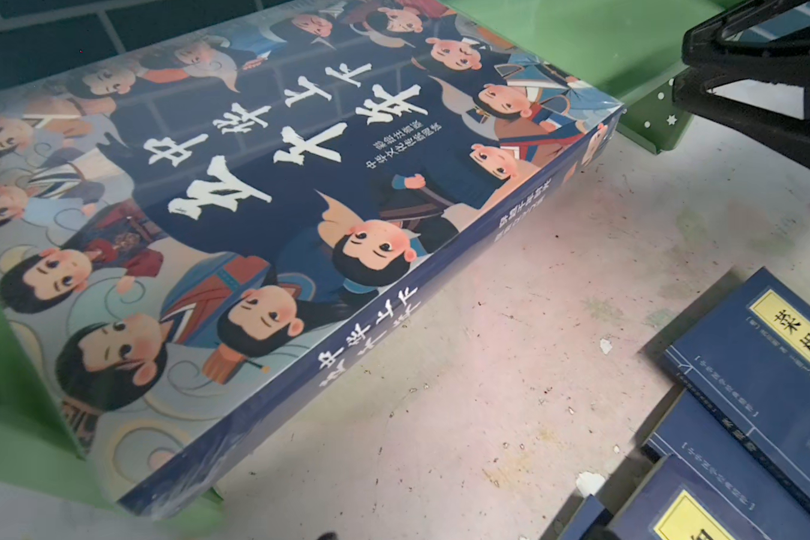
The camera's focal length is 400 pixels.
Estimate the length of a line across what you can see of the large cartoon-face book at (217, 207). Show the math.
Real size ≈ 23.2 cm
Opposite edges: (15, 333), (496, 35)
Size in the image = √((496 − 15)² + (333 − 35)²) = 566 px
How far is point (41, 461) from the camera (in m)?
0.111
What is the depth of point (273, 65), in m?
0.192
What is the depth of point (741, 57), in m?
0.164
